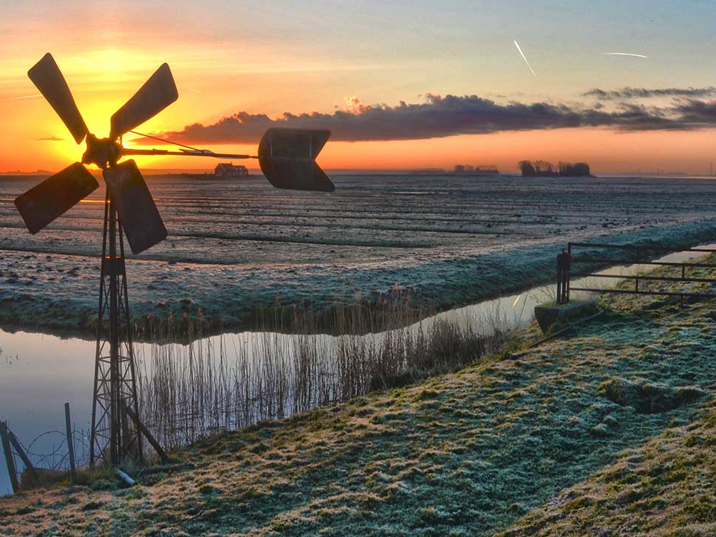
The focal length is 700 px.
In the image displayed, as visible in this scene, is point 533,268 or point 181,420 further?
point 533,268

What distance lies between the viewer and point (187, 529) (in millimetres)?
9464

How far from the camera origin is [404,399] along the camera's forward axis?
1448cm

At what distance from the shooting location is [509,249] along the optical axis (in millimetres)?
38902

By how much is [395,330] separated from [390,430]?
10583 mm

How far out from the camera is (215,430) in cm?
1452

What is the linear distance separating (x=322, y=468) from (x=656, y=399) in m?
6.04

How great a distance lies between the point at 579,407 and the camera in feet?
41.2

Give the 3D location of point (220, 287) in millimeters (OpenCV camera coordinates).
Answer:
(-5428, 734, 27646)

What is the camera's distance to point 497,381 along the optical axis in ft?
47.9

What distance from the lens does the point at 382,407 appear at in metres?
14.1

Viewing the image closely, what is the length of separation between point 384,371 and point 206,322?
8833 mm

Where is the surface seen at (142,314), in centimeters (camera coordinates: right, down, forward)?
(-737, 155, 2396)

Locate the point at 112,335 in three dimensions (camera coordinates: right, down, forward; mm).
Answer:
(-4229, 1139, 12104)

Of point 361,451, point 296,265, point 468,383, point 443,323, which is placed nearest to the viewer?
point 361,451

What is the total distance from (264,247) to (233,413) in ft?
94.0

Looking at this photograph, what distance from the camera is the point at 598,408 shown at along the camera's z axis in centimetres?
1248

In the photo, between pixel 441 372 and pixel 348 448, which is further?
pixel 441 372

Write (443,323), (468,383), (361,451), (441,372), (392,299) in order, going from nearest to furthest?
(361,451) < (468,383) < (441,372) < (443,323) < (392,299)

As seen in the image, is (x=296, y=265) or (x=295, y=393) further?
(x=296, y=265)

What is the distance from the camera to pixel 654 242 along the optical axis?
46.1 metres

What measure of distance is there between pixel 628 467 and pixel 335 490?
4.03 m

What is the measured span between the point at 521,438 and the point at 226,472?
4.77 meters
